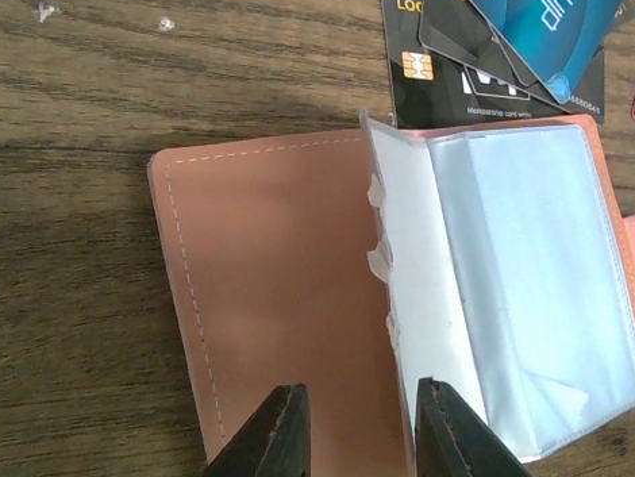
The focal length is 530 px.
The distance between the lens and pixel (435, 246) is 14.0 centimeters.
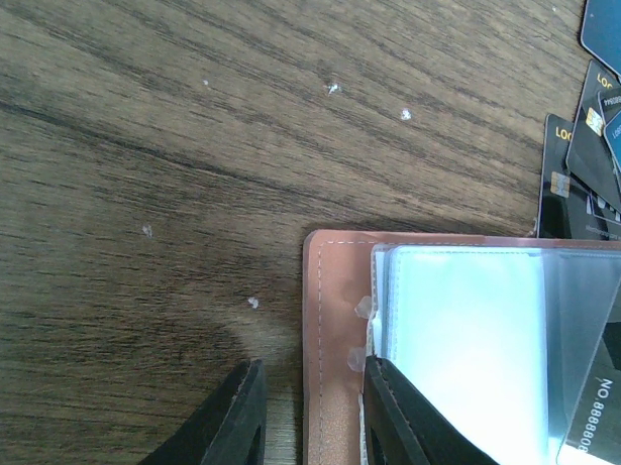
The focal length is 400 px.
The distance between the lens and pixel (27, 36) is 8.2 centimeters.
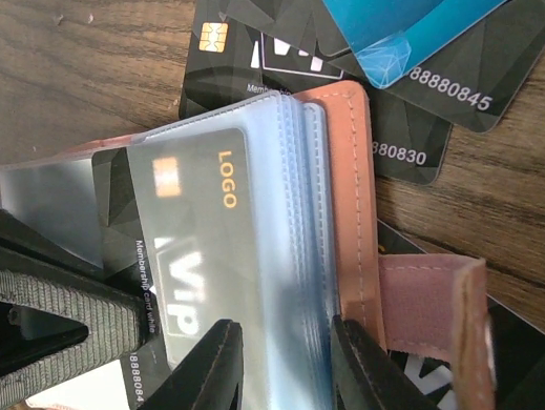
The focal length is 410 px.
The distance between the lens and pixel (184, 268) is 12.0 centimeters.
